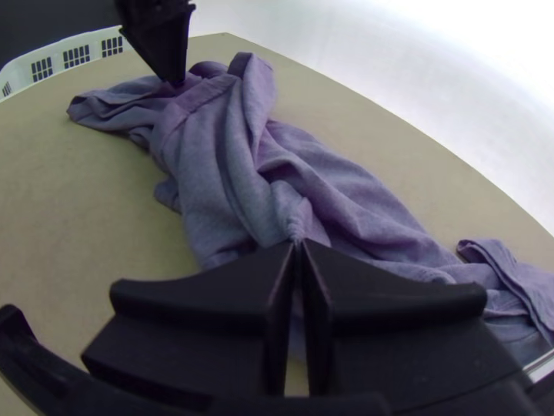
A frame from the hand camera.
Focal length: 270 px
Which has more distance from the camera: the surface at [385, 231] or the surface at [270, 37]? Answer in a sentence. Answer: The farther one is the surface at [270, 37].
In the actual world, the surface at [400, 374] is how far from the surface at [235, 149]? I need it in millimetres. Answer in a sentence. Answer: It's about 145 mm.
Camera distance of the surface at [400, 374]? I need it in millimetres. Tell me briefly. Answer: 30 mm or so.
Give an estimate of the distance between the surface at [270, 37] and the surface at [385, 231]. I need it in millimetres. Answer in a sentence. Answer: They're about 545 mm apart.
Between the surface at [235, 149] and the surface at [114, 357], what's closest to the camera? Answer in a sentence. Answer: The closer one is the surface at [114, 357].
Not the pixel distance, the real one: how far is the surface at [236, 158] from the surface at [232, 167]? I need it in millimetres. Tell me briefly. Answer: Just about 6 mm.
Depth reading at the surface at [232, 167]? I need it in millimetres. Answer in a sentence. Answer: I'd say 149 mm.
